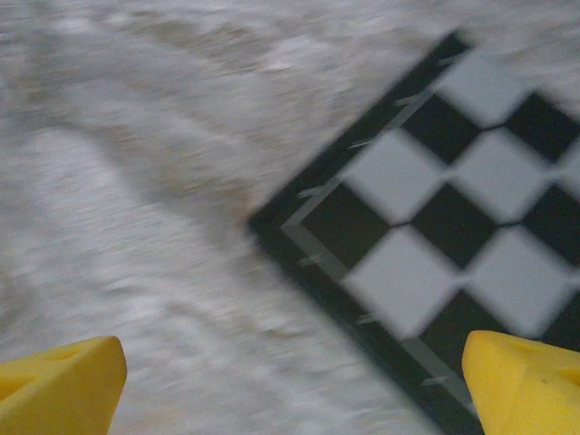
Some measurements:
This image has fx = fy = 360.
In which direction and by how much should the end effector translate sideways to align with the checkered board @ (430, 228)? 2.8 in right.
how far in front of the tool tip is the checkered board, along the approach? ~3.6 in.
